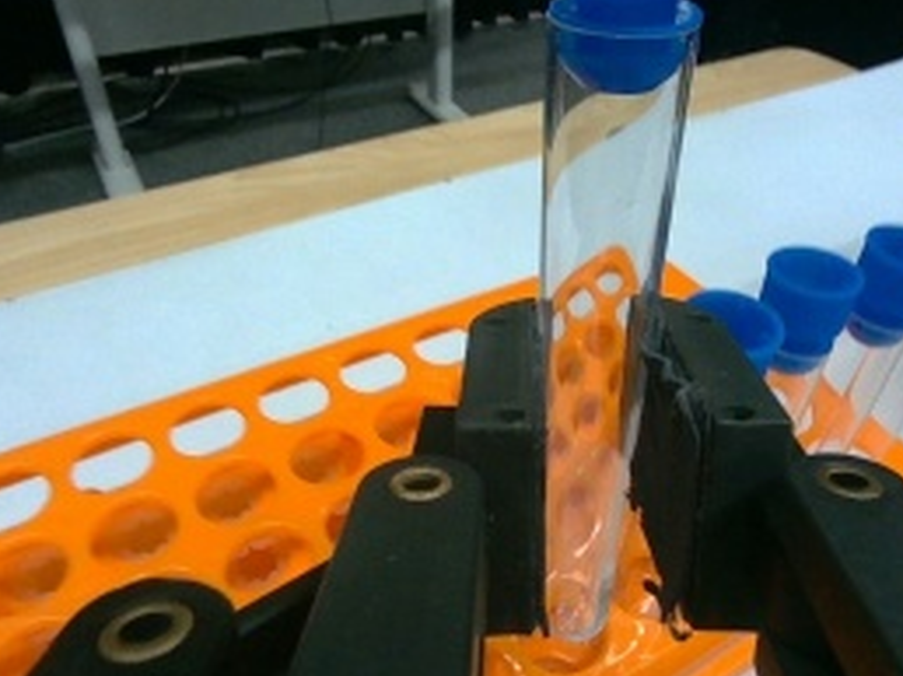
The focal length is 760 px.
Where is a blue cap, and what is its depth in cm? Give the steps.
Location: (813, 278)
Opposite edges: (765, 290), (840, 327)
Apparent size = √((840 - 765)² + (327 - 290)²) = 84 px
Actual size ≈ 1.4 cm
Depth = focal length · actual size / apparent size = 760 · 1.4 / 84 = 12.7 cm
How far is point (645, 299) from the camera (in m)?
0.07
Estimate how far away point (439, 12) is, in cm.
166.9
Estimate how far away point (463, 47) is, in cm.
221.4
